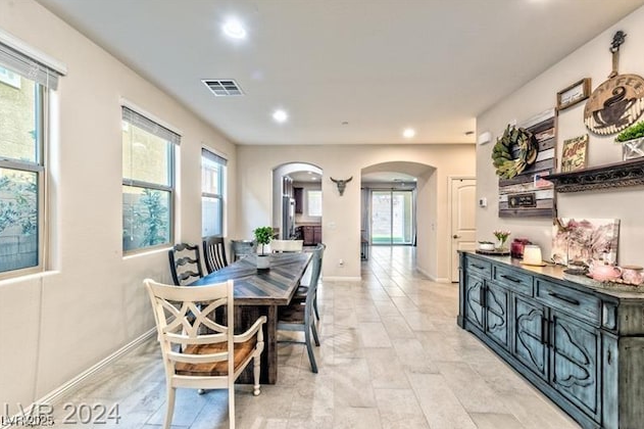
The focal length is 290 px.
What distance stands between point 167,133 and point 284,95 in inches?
56.5

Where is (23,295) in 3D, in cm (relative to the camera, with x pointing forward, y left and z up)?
(184, 186, -51)

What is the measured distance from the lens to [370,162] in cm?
582

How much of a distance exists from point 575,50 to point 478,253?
1.99m

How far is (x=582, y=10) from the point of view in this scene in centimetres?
199

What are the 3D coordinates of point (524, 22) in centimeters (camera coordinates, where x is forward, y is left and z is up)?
(210, -145, 138)

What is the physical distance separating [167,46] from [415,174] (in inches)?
216

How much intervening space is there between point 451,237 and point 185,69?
512 cm

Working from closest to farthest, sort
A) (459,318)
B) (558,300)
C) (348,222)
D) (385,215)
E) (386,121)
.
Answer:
1. (558,300)
2. (459,318)
3. (386,121)
4. (348,222)
5. (385,215)

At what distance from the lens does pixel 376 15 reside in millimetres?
2018

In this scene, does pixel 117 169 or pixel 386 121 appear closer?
pixel 117 169

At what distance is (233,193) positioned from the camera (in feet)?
19.0

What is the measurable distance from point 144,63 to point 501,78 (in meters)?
3.46

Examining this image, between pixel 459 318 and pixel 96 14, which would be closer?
pixel 96 14

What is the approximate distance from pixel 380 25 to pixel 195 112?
2.88m

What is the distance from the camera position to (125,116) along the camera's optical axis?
9.10ft

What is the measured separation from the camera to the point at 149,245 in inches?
128

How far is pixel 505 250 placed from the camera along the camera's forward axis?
3.11 metres

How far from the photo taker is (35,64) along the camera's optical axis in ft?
6.33

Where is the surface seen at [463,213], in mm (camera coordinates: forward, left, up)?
(5654, -2742, 8)

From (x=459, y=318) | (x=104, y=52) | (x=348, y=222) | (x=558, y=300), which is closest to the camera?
(x=558, y=300)

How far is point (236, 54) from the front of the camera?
253 centimetres

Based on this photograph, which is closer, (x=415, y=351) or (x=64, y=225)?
(x=64, y=225)
